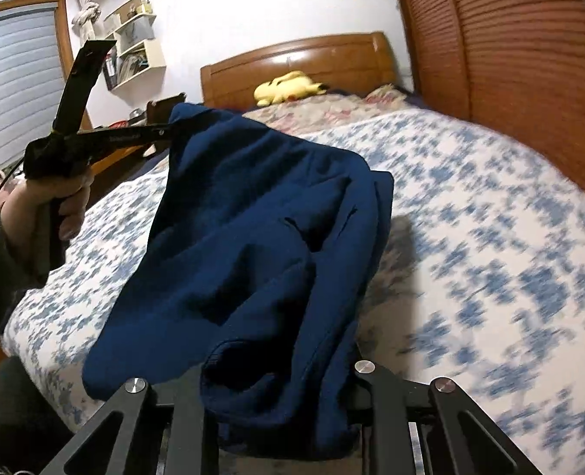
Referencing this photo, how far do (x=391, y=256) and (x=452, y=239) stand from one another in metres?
0.078

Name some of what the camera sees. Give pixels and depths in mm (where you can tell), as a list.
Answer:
- bed (508, 234): 243 mm
- large navy blue garment (257, 247)

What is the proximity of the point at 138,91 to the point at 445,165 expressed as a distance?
8.225ft

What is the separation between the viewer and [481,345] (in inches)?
5.82

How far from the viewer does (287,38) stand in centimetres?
155.7

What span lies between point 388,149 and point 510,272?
1.370 feet

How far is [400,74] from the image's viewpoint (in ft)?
5.077

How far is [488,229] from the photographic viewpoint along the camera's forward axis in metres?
0.260

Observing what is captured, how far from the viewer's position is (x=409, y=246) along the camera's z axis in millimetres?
278

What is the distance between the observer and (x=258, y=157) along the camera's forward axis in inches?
9.35

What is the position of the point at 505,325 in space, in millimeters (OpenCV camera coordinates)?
(172, 69, 156)

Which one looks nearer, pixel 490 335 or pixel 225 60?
pixel 490 335

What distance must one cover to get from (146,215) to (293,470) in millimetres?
642

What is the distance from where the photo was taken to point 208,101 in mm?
1796

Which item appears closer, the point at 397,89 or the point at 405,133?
the point at 405,133

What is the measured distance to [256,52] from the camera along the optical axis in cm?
160.4

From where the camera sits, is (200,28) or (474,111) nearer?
(474,111)

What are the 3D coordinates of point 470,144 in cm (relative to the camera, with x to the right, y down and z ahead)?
(37.4, -19.9, 44.8)
